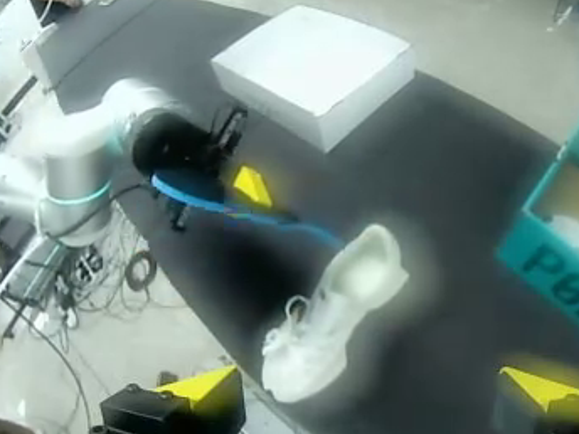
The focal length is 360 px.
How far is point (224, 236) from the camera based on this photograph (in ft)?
2.18

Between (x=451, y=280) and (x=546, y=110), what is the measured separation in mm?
1643

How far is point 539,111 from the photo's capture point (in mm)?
1509

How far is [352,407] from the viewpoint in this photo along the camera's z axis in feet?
1.53

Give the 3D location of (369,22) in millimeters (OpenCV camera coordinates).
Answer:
(479, -1365, 2176)

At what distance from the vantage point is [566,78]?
61.73 inches

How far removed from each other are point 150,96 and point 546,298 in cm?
66.3

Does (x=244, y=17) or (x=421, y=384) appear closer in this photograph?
(x=421, y=384)

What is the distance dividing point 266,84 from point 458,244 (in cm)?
48.0

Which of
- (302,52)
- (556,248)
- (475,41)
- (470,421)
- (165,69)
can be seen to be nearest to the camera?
(556,248)

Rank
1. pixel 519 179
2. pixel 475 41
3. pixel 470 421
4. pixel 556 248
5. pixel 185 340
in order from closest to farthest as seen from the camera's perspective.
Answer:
1. pixel 556 248
2. pixel 470 421
3. pixel 519 179
4. pixel 185 340
5. pixel 475 41

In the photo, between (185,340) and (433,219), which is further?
(185,340)

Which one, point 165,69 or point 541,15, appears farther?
point 541,15

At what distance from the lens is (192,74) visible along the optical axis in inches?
37.78

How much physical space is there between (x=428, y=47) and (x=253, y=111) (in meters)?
1.65

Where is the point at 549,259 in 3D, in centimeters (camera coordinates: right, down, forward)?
(35.0, 5.5, 38.8)

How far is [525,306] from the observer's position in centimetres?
45.5

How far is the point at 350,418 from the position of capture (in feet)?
1.51

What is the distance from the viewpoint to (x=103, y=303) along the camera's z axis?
5.354 feet

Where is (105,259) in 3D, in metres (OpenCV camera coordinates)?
(-1.021, 0.205, 1.751)

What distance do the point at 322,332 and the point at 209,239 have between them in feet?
1.06

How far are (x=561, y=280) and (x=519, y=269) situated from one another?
0.276 feet

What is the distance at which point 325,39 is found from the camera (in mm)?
728
